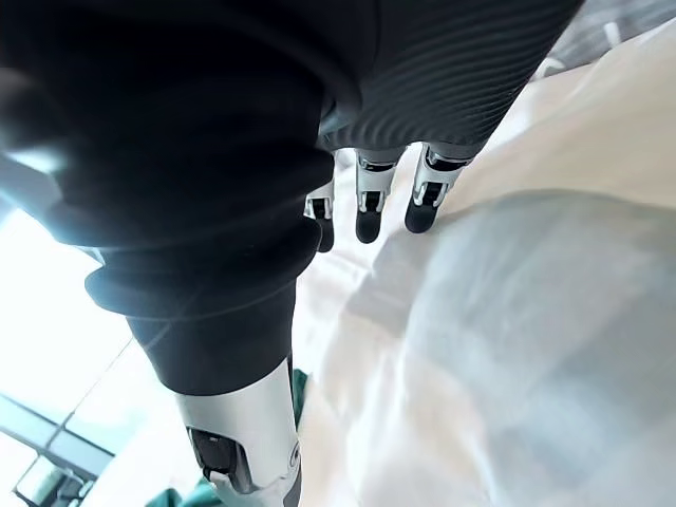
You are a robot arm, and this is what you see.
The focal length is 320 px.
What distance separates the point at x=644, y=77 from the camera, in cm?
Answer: 15.2 cm
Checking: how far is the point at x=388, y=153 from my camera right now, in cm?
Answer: 13.6 cm
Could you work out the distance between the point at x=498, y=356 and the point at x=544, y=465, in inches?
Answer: 1.6 in
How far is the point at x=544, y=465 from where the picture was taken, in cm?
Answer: 10.8 cm
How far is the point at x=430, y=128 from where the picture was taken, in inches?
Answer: 3.6 in
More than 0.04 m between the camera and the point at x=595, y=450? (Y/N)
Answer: Y
